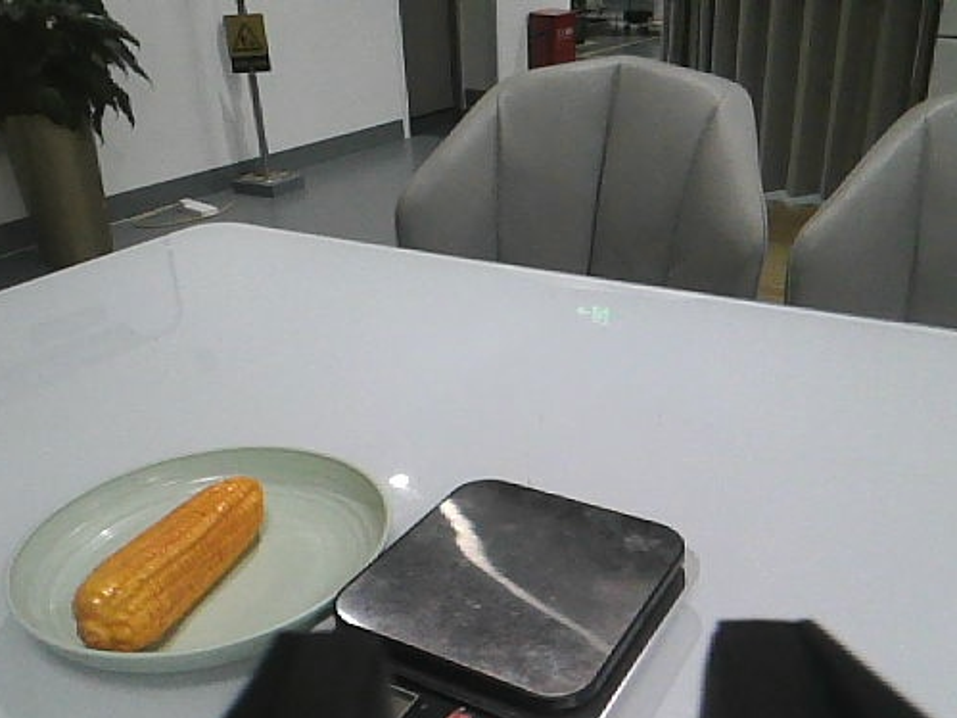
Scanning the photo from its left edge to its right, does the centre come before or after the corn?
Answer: after
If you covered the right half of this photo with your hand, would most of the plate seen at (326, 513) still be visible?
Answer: yes
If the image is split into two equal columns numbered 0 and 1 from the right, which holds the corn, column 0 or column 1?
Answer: column 1
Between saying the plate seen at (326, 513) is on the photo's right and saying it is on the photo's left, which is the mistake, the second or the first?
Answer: the first
